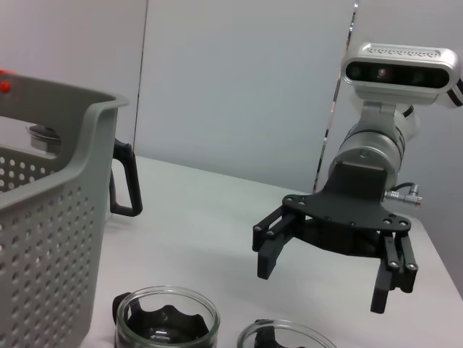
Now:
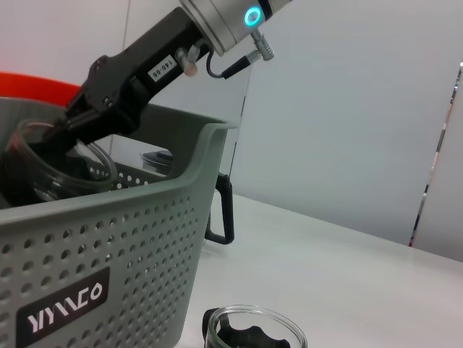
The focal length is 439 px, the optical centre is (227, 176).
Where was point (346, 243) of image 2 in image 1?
[254, 198]
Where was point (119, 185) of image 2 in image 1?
[1, 170]
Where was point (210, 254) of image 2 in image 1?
[118, 228]
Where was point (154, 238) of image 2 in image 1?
[42, 240]
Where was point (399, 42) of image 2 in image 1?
out of view
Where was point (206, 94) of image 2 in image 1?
[98, 52]
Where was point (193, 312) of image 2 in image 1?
[103, 296]
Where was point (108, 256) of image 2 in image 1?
out of view
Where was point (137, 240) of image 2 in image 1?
[20, 248]
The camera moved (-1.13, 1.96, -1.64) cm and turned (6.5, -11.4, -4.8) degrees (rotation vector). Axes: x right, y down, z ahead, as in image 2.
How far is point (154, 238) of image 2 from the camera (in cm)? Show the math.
Match in image 1: (42, 240)
Lens distortion: small
Corrected for the turn = (42, 240) rotated by (-6.5, 11.4, 4.8) degrees = (129, 275)
Shift in y = 275 - 238 = 37 px
Pixels from centre = 275 - 176 = 99 px
Depth = (focal length * move down - pixels from centre * move ahead) / shift = (439 * 1.96 - 99 * (-1.64)) / 37 = (860.44 - (-162.36)) / 37 = 1022.8 / 37 = 27.6 cm
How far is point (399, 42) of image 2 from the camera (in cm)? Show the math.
Match in image 1: out of view, so can't triangulate
Estimated depth: about 81.2 cm
